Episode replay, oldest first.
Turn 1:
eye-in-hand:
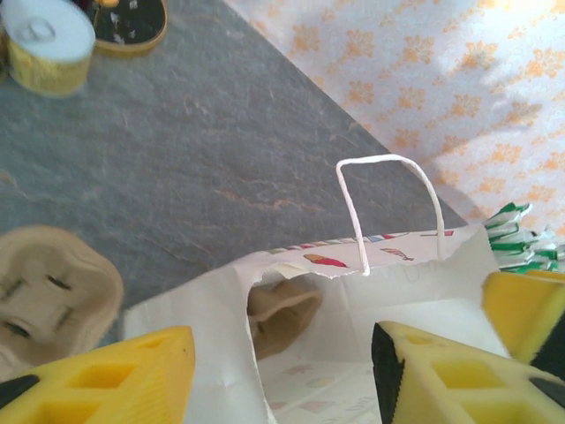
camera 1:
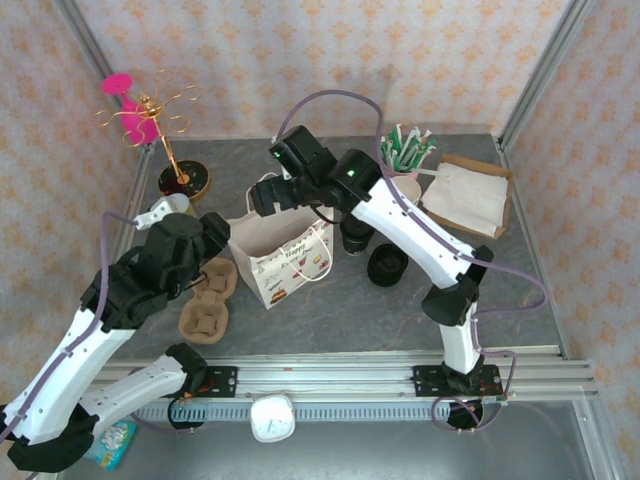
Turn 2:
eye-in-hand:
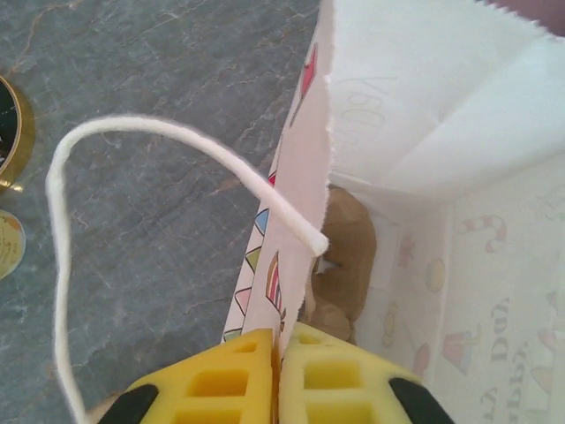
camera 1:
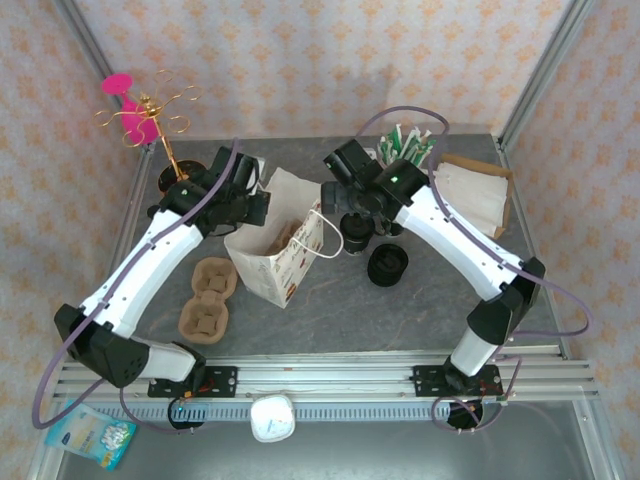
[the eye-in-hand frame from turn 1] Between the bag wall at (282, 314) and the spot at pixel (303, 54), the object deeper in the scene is the spot at pixel (303, 54).
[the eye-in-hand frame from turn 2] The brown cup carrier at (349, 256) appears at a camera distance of 23.4 centimeters.
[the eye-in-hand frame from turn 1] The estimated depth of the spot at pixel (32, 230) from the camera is 27.2 centimeters.
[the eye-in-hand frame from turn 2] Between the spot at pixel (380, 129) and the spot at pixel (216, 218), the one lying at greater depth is the spot at pixel (216, 218).
